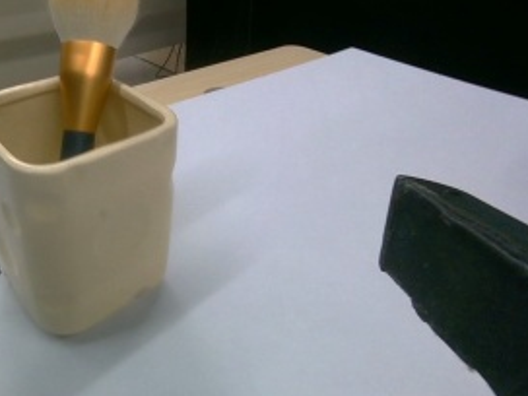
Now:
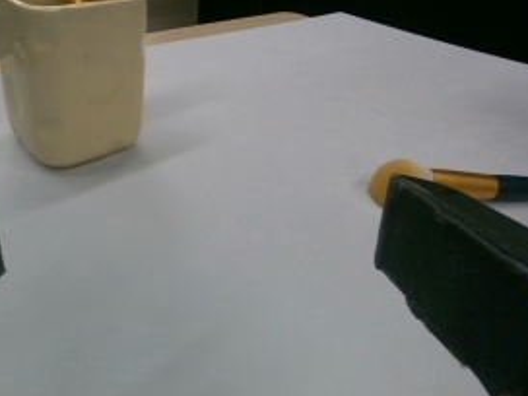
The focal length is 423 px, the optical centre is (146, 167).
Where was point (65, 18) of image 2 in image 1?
[74, 178]
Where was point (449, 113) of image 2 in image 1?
[515, 194]
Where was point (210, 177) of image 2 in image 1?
[262, 331]
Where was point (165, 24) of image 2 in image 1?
[151, 41]
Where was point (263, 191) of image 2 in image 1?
[333, 352]
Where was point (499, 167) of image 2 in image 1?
out of view
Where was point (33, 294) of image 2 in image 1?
out of view
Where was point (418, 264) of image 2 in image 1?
on the gripper
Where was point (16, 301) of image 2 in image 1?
out of view
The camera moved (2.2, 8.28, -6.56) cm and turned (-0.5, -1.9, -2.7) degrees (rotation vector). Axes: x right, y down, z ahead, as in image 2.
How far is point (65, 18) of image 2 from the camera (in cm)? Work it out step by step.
Match in image 1: (74, 178)
Lens distortion: small
With the camera's turn undone = (74, 178) rotated by (0.5, 1.9, 2.7) degrees = (88, 171)
Disparity in y = 171 - 18 = 153 px
Pixels from centre = 171 - 167 = 4 px
Depth = (focal length * move down - pixels from centre * move ahead) / disparity = (423 * 8.28 - 4 * (-6.56)) / 153 = (3502.44 - (-26.24)) / 153 = 3528.68 / 153 = 23.1 cm
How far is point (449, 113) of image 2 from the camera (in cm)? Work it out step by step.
Match in image 1: (515, 194)
Lens distortion: small
With the camera's turn undone = (515, 194) rotated by (0.5, 1.9, 2.7) degrees = (538, 209)
Disparity in y = 209 - 113 = 96 px
Pixels from centre = 209 - 167 = 42 px
Depth = (focal length * move down - pixels from centre * move ahead) / disparity = (423 * 8.28 - 42 * (-6.56)) / 96 = (3502.44 - (-275.52)) / 96 = 3777.96 / 96 = 39.4 cm
